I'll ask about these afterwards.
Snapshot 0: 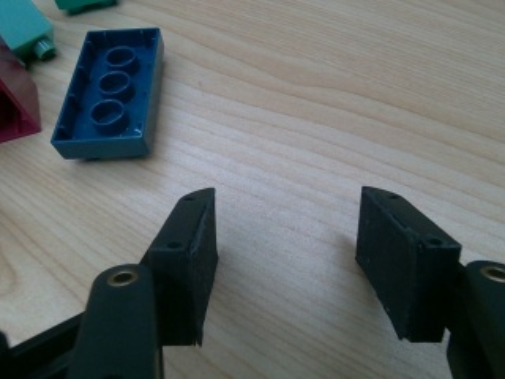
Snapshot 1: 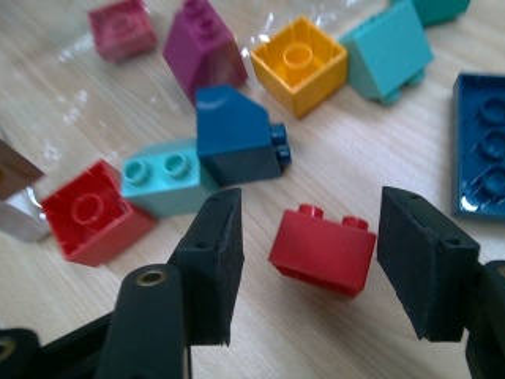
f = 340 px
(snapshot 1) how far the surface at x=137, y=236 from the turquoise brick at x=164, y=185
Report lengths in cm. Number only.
3.4
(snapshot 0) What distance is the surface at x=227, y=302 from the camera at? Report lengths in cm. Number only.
10.2
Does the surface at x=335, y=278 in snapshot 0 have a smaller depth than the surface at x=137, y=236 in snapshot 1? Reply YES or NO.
YES
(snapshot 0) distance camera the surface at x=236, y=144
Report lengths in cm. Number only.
13.3
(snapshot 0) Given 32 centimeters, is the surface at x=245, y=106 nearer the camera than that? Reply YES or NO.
YES
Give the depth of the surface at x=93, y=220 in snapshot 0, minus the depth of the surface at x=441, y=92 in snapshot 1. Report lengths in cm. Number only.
-3.7
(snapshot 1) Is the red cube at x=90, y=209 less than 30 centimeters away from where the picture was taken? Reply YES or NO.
YES
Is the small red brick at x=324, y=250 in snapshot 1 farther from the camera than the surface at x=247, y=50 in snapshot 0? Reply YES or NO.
NO
